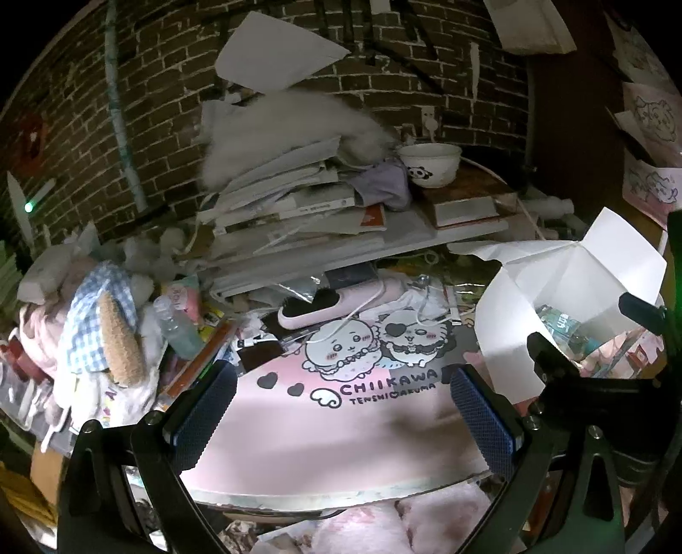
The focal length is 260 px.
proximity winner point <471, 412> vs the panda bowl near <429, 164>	Point <471, 412>.
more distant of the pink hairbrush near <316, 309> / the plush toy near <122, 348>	The pink hairbrush.
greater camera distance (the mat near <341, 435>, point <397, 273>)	Point <397, 273>.
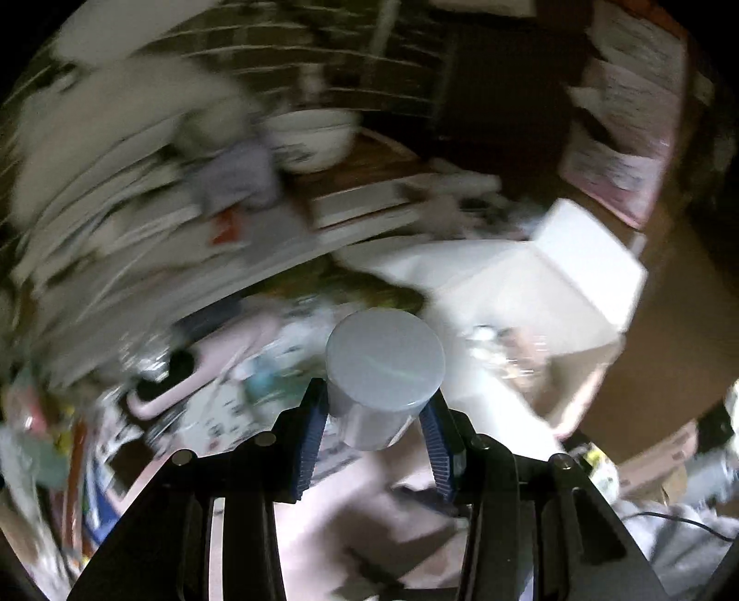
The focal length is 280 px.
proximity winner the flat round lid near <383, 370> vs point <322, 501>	The flat round lid near <383, 370>.
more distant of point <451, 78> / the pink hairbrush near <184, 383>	Point <451, 78>.
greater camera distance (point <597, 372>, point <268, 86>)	Point <268, 86>.
